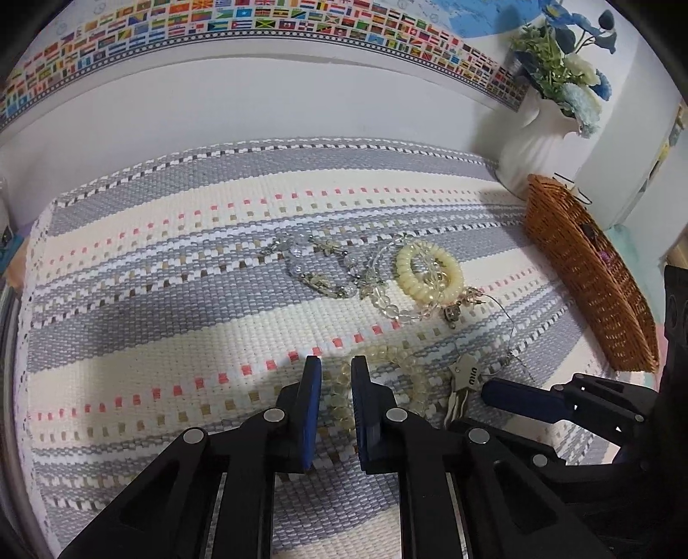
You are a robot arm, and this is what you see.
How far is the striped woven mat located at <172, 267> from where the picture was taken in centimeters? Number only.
14.5
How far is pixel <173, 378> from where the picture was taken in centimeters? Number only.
11.2
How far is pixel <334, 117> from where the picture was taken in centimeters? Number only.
24.3
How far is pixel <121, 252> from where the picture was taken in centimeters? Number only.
13.9
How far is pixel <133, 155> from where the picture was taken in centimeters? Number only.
17.2
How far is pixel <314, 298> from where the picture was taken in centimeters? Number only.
15.6
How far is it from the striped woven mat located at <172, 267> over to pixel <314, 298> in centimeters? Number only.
9.4
